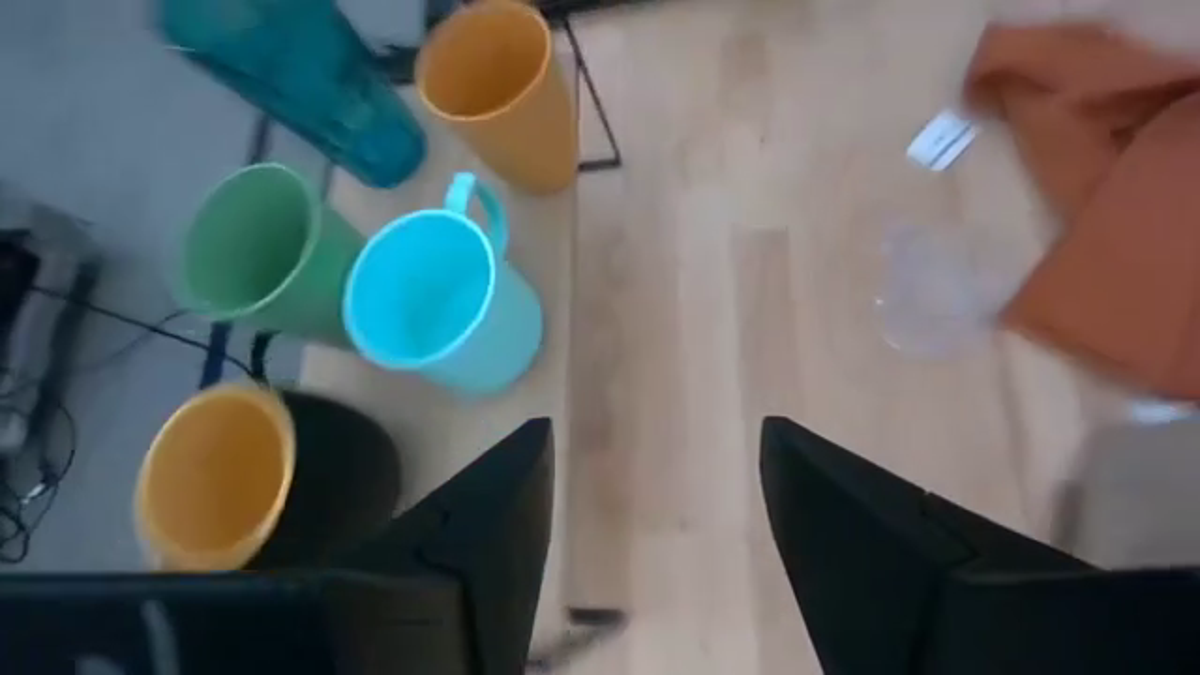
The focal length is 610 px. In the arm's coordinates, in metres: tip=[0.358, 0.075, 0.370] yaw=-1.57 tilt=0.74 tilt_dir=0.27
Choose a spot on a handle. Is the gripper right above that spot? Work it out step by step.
Handle: at (469, 188)
Spot straight below the gripper: (739, 542)
Offset right in the image ≈ -0.121 m
Offset up in the image ≈ 0.174 m
Image right, in the arm's axes = (cos(yaw), sin(yaw)) = (cos(-1.57), sin(-1.57)) = (0.001, -1.000)
Image up, in the arm's axes = (-sin(yaw), cos(yaw)) = (1.000, 0.001)
Move = offset right × image right + offset up × image up = -0.121 × (0.001, -1.000) + 0.174 × (1.000, 0.001) = (0.174, 0.121) m
New position = tip + move = (0.358, 0.075) + (0.174, 0.121) = (0.532, 0.196) m
Length of the move = √(0.174² + 0.121²) = 0.212 m
Lined up (within 0.02 m)? 0.212 ≥ 0.02, so no
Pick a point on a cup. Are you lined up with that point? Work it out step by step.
Cup: at (272, 246)
Spot straight below the gripper: (739, 542)
Offset right in the image ≈ -0.228 m
Offset up in the image ≈ 0.146 m
Image right, in the arm's axes = (cos(yaw), sin(yaw)) = (cos(-1.57), sin(-1.57)) = (0.001, -1.000)
Image up, in the arm's axes = (-sin(yaw), cos(yaw)) = (1.000, 0.001)
Move = offset right × image right + offset up × image up = -0.228 × (0.001, -1.000) + 0.146 × (1.000, 0.001) = (0.146, 0.228) m
New position = tip + move = (0.358, 0.075) + (0.146, 0.228) = (0.504, 0.303) m
Length of the move = √(0.146² + 0.228²) = 0.271 m
Lined up (within 0.02 m)? 0.271 ≥ 0.02, so no
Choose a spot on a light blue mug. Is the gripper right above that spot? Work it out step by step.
Light blue mug: at (439, 310)
Spot straight below the gripper: (739, 542)
Offset right in the image ≈ -0.153 m
Offset up in the image ≈ 0.122 m
Image right, in the arm's axes = (cos(yaw), sin(yaw)) = (cos(-1.57), sin(-1.57)) = (0.001, -1.000)
Image up, in the arm's axes = (-sin(yaw), cos(yaw)) = (1.000, 0.001)
Move = offset right × image right + offset up × image up = -0.153 × (0.001, -1.000) + 0.122 × (1.000, 0.001) = (0.122, 0.153) m
New position = tip + move = (0.358, 0.075) + (0.122, 0.153) = (0.480, 0.228) m
Length of the move = √(0.122² + 0.153²) = 0.196 m
Lined up (within 0.02 m)? 0.196 ≥ 0.02, so no
